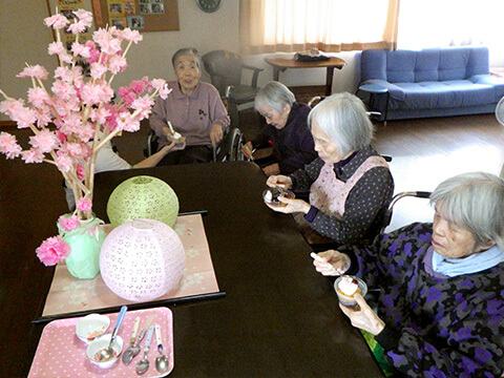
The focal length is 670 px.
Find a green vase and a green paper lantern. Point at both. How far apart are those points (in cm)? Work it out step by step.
Green vase: pixel (84, 248), depth ≈ 195.4 cm
Green paper lantern: pixel (143, 202), depth ≈ 212.1 cm
Difference in the image plane ≈ 19.5 cm
Depth difference = 212.1 − 195.4 = 16.7 cm
Total distance = √(difference in the image plane² + depth difference²) = √(19.5² + 16.7²) = 25.7 cm
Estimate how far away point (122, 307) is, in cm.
190.3
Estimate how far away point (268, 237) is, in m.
2.23
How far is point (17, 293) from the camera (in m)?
3.04
